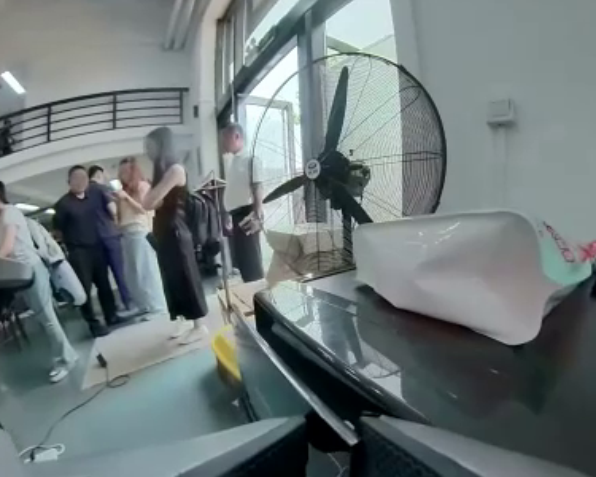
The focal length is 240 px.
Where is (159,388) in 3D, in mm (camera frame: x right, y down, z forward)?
(-921, 894, 1250)

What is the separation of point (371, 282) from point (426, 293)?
6.5cm

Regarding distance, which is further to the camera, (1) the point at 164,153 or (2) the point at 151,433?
(1) the point at 164,153

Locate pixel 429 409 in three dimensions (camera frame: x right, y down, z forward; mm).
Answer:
(60, 77, 81)

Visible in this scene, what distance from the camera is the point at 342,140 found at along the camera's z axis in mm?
794

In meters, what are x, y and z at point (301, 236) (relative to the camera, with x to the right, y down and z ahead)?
(0.016, -0.013, 1.266)

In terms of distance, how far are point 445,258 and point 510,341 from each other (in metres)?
0.063

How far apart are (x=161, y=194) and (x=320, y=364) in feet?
5.732

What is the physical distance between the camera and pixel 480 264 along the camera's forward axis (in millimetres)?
109

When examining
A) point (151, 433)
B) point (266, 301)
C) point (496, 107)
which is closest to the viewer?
point (266, 301)

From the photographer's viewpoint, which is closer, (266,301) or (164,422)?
(266,301)

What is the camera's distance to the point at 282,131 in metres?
3.654

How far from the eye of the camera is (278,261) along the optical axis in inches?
61.74

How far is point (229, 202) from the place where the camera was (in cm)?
245.9

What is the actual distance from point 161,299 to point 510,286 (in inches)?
116.80

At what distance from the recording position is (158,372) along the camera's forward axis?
1422mm

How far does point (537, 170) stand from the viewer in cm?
50.3

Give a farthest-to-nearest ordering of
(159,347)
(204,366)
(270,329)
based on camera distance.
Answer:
(159,347) → (204,366) → (270,329)

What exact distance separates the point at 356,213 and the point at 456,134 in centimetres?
46.3

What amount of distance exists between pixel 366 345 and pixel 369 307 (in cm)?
5.5

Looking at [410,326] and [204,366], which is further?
[204,366]

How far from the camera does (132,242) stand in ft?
7.828

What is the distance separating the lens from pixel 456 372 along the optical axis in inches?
3.56
